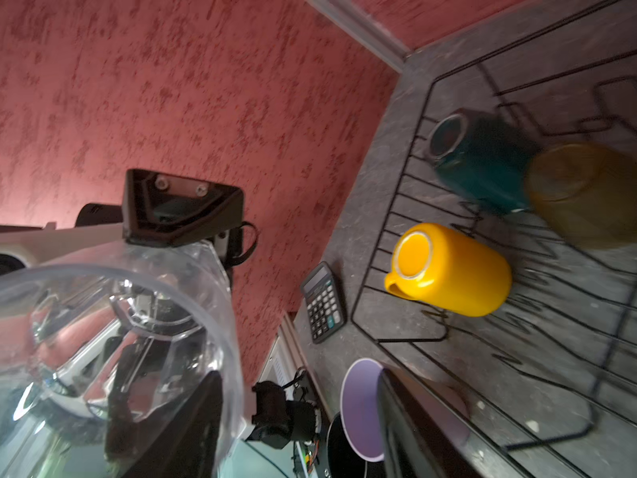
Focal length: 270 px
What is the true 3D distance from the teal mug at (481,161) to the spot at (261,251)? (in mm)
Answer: About 573 millimetres
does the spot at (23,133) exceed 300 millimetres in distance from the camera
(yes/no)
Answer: Yes
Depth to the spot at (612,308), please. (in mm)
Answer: About 261 millimetres
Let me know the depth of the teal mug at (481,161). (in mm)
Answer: About 276 millimetres
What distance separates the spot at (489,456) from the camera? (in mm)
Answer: About 303 millimetres
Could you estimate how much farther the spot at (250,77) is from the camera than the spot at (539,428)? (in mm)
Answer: About 323 millimetres
